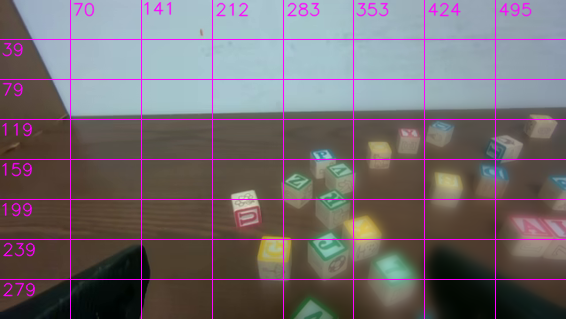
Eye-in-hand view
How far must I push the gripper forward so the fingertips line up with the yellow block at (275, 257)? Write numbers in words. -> Five inches.
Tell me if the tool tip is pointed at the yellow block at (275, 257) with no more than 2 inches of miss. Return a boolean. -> False
